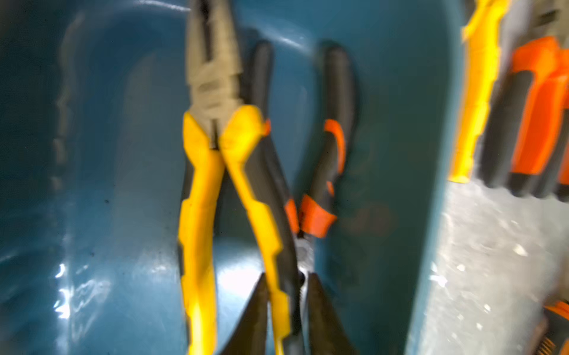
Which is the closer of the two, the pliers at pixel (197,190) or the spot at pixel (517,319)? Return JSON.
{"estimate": "pliers at pixel (197,190)"}
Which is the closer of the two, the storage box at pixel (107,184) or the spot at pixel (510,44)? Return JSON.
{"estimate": "storage box at pixel (107,184)"}
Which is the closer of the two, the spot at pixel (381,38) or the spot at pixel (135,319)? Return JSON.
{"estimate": "spot at pixel (381,38)"}
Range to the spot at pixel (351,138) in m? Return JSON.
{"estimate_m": 0.110}
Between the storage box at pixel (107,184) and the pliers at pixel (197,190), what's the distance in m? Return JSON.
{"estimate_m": 0.051}
